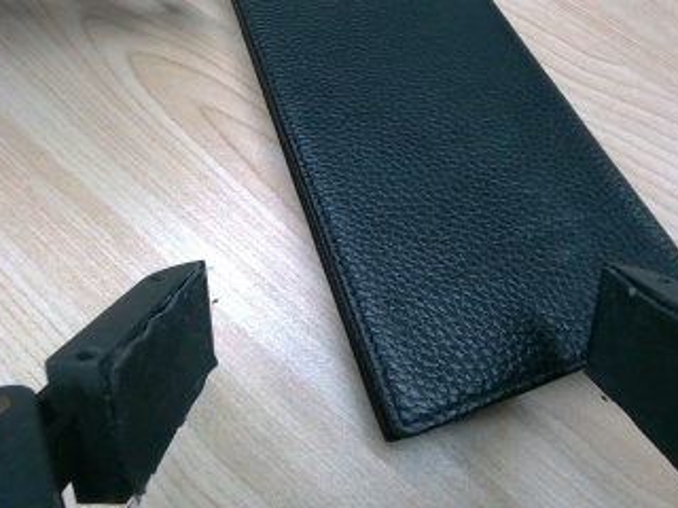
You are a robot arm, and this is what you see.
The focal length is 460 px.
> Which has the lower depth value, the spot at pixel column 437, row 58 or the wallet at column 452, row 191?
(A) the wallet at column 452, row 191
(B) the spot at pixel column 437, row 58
A
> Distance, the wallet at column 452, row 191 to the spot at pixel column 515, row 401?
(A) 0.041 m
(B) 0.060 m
B
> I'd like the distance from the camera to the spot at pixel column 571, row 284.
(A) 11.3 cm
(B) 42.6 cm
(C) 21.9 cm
A
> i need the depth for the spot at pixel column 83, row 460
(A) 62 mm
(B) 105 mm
A
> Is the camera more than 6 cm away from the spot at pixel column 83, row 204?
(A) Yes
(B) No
A
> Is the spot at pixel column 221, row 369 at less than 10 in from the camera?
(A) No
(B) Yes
B
